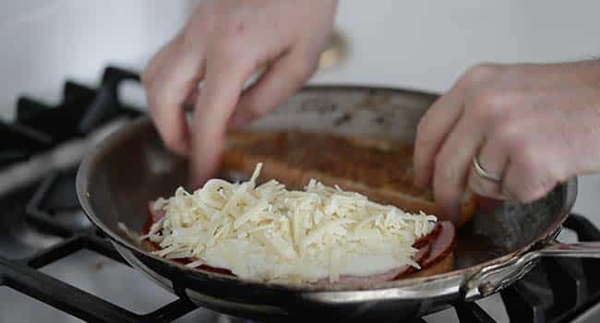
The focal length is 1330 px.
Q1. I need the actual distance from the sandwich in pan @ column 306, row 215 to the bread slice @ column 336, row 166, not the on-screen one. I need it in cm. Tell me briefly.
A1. roughly 19.8 centimetres

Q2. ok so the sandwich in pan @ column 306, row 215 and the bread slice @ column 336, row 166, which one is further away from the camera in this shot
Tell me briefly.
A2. The bread slice is the more distant one.

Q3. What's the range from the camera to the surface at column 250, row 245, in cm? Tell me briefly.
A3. Estimated at 66.6 centimetres.

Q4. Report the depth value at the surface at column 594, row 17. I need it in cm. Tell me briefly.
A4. It's about 92.8 centimetres away.

